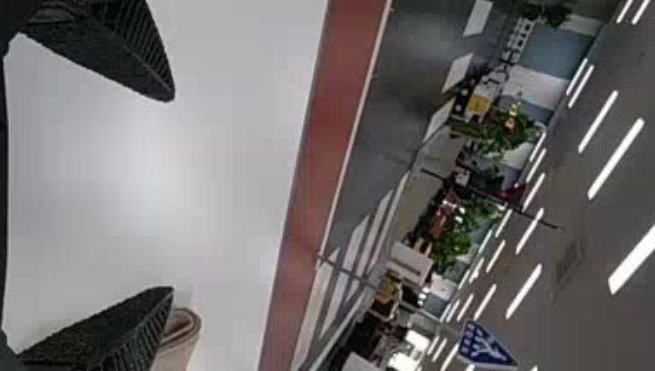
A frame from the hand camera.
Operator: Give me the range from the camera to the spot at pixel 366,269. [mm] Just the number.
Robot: 6875
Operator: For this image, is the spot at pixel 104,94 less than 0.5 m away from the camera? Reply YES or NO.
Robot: YES.
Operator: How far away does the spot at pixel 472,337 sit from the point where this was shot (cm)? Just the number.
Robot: 328.9
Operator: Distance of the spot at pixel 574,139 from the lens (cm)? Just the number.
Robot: 828.0
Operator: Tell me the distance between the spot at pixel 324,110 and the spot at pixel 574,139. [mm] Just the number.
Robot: 7894
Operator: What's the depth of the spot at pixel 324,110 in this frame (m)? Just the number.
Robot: 2.591
